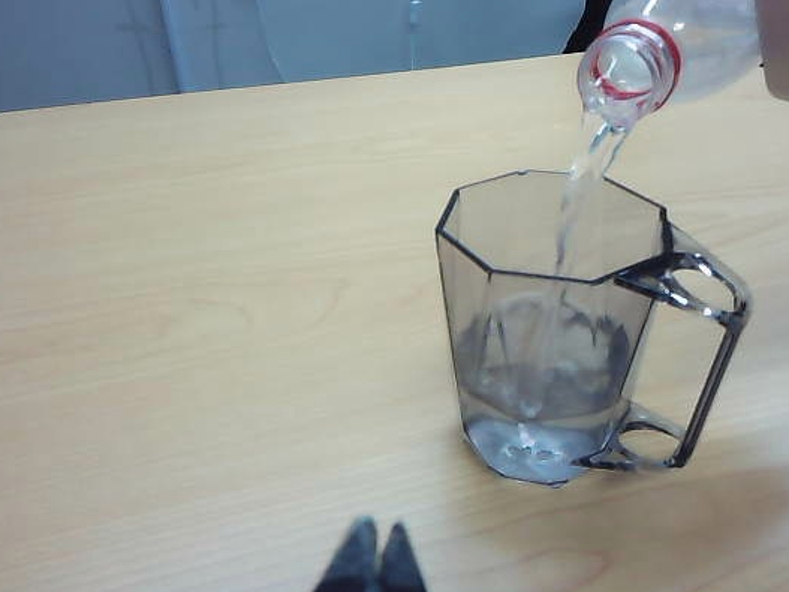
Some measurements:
Prompt: Tell me the horizontal and vertical moves to align the end effector with the bottle seen at (678,38).
(A) left by 8.7 centimetres and down by 3.7 centimetres
(B) left by 8.7 centimetres and up by 3.7 centimetres
(C) right by 8.7 centimetres and up by 3.7 centimetres
(D) right by 8.7 centimetres and down by 3.7 centimetres
Response: C

Prompt: In the left-right direction, how far is the mug seen at (545,342) from the fingers?
(A) left by 4.1 centimetres
(B) right by 4.1 centimetres
Response: B

Prompt: Along the gripper's pointing direction, would the mug seen at (545,342) lie beyond a 20 centimetres advance?
(A) No
(B) Yes
Response: A

Prompt: How far forward must the end effector still travel before its fingertips come level with the bottle seen at (678,38)?
(A) 31.3 centimetres
(B) 18.0 centimetres
Response: B

